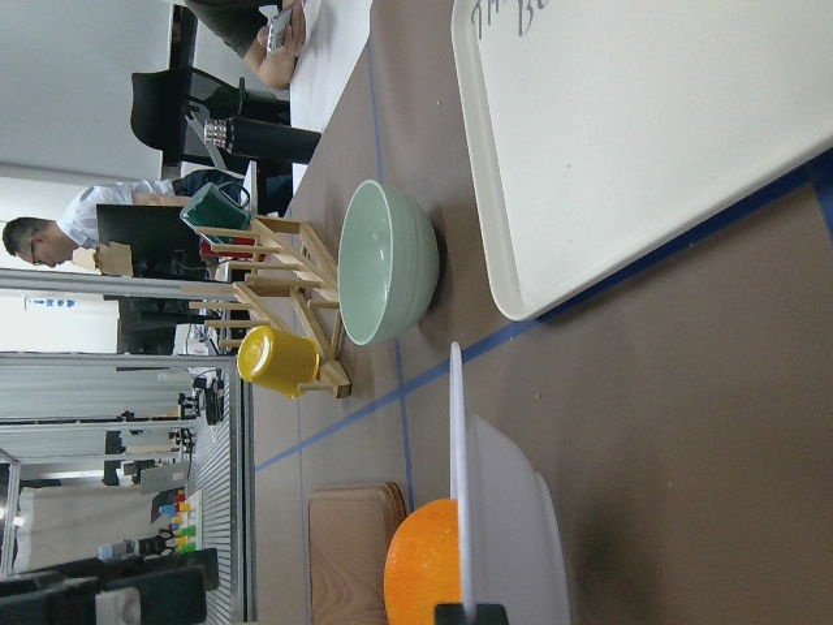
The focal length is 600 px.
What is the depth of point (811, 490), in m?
0.213
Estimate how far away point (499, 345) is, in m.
0.405
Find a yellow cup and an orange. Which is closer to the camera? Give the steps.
Yellow cup: pixel (279, 361), depth ≈ 67.3 cm
Orange: pixel (423, 552), depth ≈ 27.7 cm
Depths: 27.7 < 67.3
Closer: orange
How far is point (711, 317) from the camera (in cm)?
25.4
